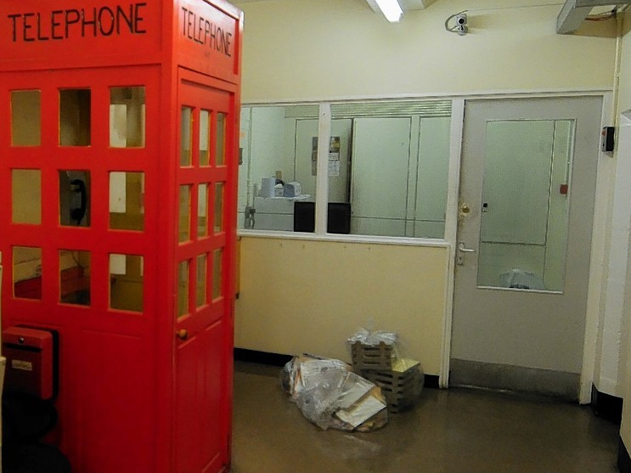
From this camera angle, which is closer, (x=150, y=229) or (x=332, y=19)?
(x=150, y=229)

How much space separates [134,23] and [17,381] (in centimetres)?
163

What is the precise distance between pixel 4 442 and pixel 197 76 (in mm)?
1733

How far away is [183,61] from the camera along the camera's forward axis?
2.29 metres

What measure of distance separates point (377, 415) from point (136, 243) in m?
2.26

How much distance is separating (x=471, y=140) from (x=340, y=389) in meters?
2.09

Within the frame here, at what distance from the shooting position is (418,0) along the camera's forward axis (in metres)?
4.17

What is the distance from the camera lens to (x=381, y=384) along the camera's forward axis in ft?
14.0

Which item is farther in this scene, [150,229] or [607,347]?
[607,347]

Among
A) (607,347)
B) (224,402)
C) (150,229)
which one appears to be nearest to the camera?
(150,229)

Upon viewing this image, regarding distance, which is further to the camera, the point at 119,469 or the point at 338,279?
the point at 338,279

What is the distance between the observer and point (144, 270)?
92.5 inches

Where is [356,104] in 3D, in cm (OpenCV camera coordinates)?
(30, -106, 468)

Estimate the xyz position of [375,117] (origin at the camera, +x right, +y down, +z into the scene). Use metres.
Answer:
(0.45, -0.96, 4.70)

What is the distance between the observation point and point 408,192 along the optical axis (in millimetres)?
4782

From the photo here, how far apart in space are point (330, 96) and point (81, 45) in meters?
2.62

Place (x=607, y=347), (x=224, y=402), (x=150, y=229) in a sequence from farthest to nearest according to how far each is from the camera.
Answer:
(x=607, y=347)
(x=224, y=402)
(x=150, y=229)

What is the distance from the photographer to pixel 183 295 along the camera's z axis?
8.34ft

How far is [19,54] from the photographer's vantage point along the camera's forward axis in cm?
237

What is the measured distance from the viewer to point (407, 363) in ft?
14.5

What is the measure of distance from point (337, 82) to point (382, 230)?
4.07ft

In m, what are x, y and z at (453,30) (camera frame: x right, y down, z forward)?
(0.98, -1.51, 4.40)

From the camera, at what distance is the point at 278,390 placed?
4.42 metres
